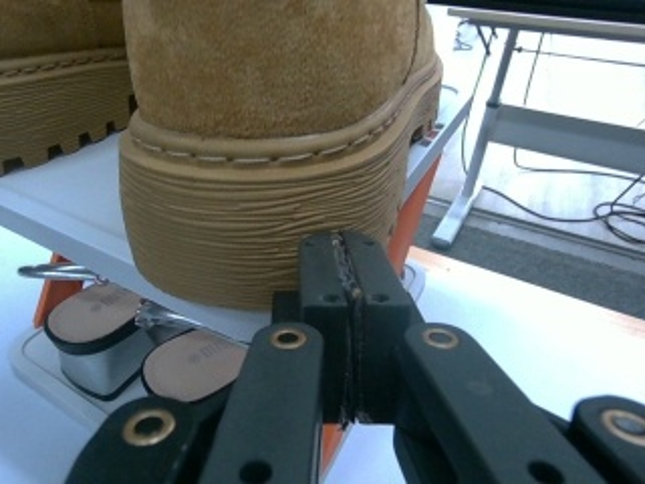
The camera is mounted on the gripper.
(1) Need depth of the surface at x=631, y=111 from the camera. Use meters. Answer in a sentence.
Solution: Looking through the camera, the surface at x=631, y=111 is about 1.786 m away.
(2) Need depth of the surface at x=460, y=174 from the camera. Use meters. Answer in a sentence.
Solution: Looking through the camera, the surface at x=460, y=174 is about 1.931 m away.
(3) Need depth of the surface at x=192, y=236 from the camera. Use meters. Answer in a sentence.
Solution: Looking through the camera, the surface at x=192, y=236 is about 0.119 m away.
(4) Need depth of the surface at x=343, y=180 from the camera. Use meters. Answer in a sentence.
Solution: Looking through the camera, the surface at x=343, y=180 is about 0.101 m away.
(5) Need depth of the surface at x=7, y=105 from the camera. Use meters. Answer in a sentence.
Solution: Looking through the camera, the surface at x=7, y=105 is about 0.175 m away.
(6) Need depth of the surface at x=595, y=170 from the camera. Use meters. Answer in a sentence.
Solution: Looking through the camera, the surface at x=595, y=170 is about 2.014 m away.
